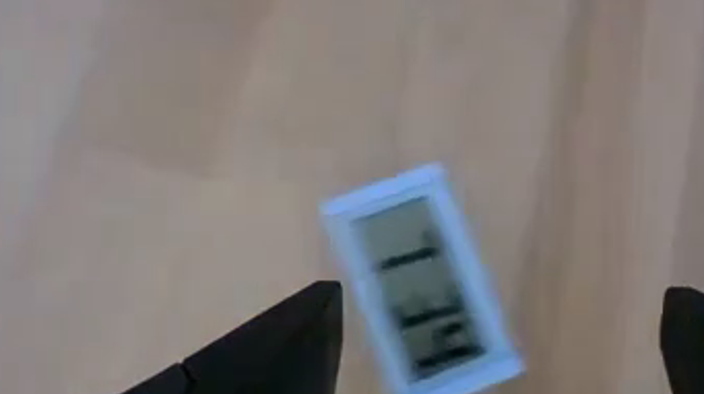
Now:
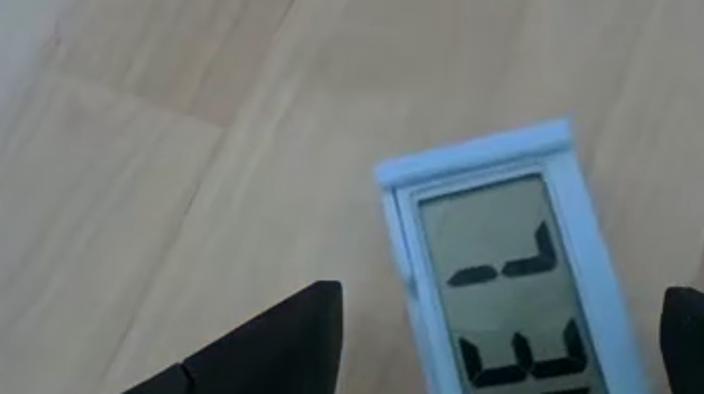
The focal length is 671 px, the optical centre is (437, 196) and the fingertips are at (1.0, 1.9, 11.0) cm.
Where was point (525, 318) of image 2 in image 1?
[425, 285]
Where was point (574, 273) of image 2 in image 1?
[450, 254]
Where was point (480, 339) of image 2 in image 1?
[401, 300]
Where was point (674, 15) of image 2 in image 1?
[501, 75]
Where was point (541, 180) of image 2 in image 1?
[426, 200]
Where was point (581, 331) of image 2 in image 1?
[458, 288]
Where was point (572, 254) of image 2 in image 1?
[448, 243]
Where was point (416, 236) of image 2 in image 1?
[353, 242]
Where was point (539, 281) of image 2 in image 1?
[430, 261]
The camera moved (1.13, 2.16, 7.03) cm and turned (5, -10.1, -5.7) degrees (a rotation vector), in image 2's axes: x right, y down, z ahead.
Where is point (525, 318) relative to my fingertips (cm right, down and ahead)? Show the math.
Same point in image 1: (425, 285)
Lens distortion: small
Without the rotation = (425, 285) rotated by (-5, 10.1, 5.7) degrees = (533, 351)
Parallax in y = 351 − 318 = 33 px
Pixels from centre = 351 − 196 = 155 px
Depth = (focal length × move down − pixels from centre × move ahead) ÷ parallax = (671 × 2.16 − 155 × 7.03) ÷ 33 = (1449.36 − 1089.65) ÷ 33 = 359.71 ÷ 33 = 10.9 cm
Right of the camera = (x − centre x) × depth ÷ focal length = (525 − 437) × 10.9 ÷ 671 = 1.4 cm
Down from the camera = (y − centre y) × depth ÷ focal length = (318 − 196) × 10.9 ÷ 671 = 2.0 cm
Offset = (right, down, depth) − fingertips = (1.4, 2.0, 10.9) − (1.0, 1.9, 11.0) = (0.4, 0.1, -0.1) cm
Between the fingers? yes
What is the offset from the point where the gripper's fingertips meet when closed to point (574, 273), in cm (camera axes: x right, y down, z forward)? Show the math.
Same point in image 1: (450, 254)
Lens distortion: small
Without the rotation = (450, 254) rotated by (-5, 10.1, 5.7) degrees = (562, 322)
Parallax in y = 322 − 273 = 49 px
Pixels from centre = 322 − 196 = 126 px
Depth = (focal length × move down − pixels from centre × move ahead) ÷ parallax = (671 × 2.16 − 126 × 7.03) ÷ 49 = (1449.36 − 885.78) ÷ 49 = 563.58 ÷ 49 = 11.5 cm
Right of the camera = (x − centre x) × depth ÷ focal length = (574 − 437) × 11.5 ÷ 671 = 2.3 cm
Down from the camera = (y − centre y) × depth ÷ focal length = (273 − 196) × 11.5 ÷ 671 = 1.3 cm
Offset = (right, down, depth) − fingertips = (2.3, 1.3, 11.5) − (1.0, 1.9, 11.0) = (1.3, -0.6, 0.5) cm
Between the fingers? maybe
